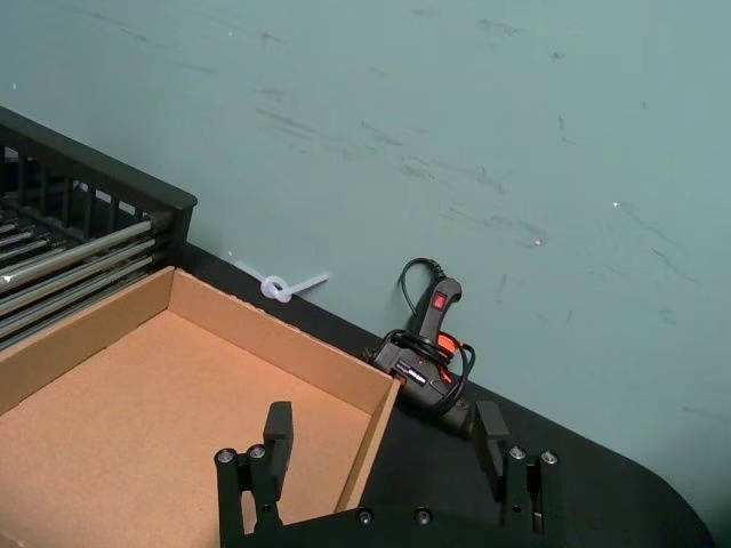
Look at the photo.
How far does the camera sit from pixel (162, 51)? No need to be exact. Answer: It's roughly 0.41 metres from the lens.
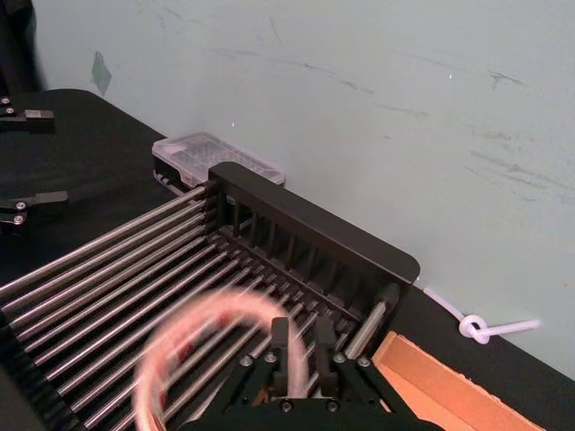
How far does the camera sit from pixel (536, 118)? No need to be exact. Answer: It's roughly 0.25 metres from the lens.
